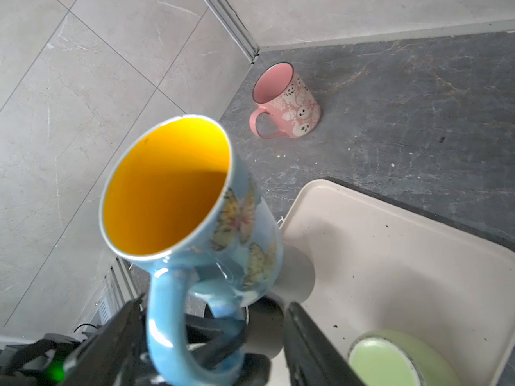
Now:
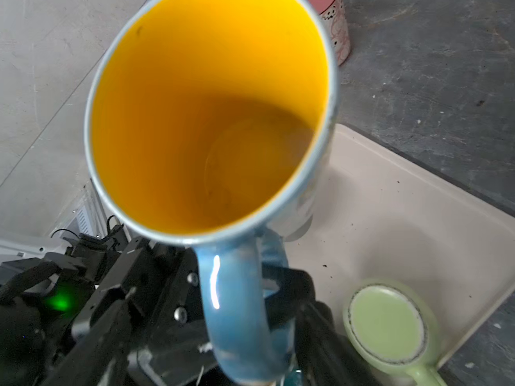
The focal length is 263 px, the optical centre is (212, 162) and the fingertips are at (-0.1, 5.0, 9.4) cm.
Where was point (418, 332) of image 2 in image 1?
[415, 384]
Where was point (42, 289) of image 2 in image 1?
[40, 365]
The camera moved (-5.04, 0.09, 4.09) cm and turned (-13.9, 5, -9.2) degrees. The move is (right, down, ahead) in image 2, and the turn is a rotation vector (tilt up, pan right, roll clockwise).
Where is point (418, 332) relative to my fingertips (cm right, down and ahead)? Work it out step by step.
Match in image 1: (415, 384)
Lens distortion: small
Without the rotation = (415, 384) rotated by (13.9, -5, 9.2) degrees = (328, 305)
Disparity in x = 328 - 418 = -90 px
Pixels from centre = 328 - 212 = 116 px
Depth = (focal length × move right - pixels from centre × move ahead) / disparity = (263 × (-5.04) - 116 × 4.09) / (-90) = (-1325.52 - 474.44) / (-90) = -1799.96 / (-90) = 20.0 cm
Right of the camera ≈ 15.8 cm
Down from the camera ≈ 12.1 cm
From the fingertips = (right, down, depth) - fingertips = (15.8, 12.1, 20.0) - (-0.1, 5.0, 9.4) = (15.9, 7.1, 10.6) cm
Between the fingers? no
